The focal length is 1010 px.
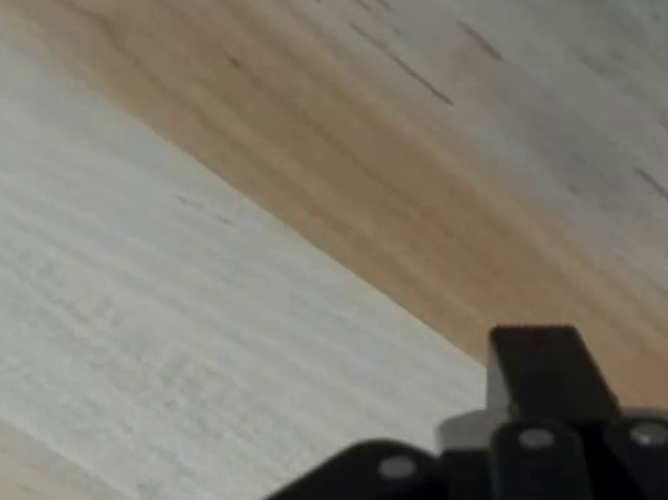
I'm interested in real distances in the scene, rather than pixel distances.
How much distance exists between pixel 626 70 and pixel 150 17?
0.09m

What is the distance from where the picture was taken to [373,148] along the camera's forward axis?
18.7 cm

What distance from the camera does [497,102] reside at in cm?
18.5

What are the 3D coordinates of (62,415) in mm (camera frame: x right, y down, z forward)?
(-54, 33, 200)

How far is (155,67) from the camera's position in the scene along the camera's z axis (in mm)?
183

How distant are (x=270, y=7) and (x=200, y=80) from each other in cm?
1.8

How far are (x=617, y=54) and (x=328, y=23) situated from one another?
0.172 ft

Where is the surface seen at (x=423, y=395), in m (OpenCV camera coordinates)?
(0.018, 0.029, 0.199)

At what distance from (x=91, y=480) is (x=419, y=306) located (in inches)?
2.97

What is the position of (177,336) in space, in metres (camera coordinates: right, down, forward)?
(-0.030, 0.017, 0.196)

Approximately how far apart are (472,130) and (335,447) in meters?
0.07

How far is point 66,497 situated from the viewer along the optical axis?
0.670 ft

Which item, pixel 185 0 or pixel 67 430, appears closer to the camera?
pixel 185 0

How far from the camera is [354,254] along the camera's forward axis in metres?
0.19

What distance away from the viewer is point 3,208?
18.9 cm

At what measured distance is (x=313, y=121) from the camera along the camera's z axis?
0.609ft

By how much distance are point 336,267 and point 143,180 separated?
0.04m

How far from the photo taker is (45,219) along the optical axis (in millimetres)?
190

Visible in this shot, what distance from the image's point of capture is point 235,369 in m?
0.20
